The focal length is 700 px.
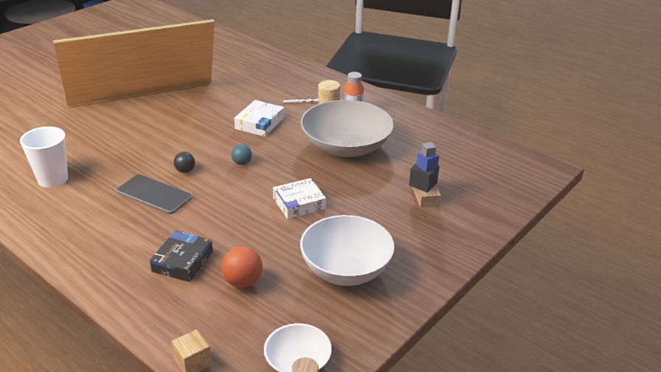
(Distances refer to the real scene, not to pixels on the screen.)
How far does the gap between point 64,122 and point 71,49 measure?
0.18 metres

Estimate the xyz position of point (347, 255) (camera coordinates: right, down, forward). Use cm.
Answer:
(2.9, 12.0, 121.7)

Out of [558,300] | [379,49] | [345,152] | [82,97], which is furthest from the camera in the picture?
[379,49]

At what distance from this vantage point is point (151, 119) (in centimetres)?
159.1

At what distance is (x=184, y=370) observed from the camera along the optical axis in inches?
39.11

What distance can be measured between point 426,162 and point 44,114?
89.2 centimetres

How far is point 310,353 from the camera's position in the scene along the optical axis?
1033mm

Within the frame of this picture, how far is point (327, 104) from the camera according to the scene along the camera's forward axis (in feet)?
5.11

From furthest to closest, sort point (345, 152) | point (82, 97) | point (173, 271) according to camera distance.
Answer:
point (82, 97) → point (345, 152) → point (173, 271)

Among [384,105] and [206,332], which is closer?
[206,332]

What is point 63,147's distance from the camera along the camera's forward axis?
1.34 metres

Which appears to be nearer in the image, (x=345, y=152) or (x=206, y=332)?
(x=206, y=332)

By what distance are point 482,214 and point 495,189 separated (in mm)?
92

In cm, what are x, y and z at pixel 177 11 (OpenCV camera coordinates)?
(-46.6, -53.1, 212.8)

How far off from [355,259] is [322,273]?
111 mm

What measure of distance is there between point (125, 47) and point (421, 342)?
1.21 metres

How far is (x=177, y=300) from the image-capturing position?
3.684 ft

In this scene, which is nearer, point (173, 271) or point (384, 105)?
point (173, 271)

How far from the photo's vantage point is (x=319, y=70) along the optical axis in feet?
5.96

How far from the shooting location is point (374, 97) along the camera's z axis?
1.70 meters

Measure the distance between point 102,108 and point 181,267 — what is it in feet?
2.12

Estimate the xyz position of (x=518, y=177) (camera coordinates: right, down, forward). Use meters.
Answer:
(0.384, -0.017, 1.432)

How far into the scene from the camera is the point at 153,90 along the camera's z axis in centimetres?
168.2
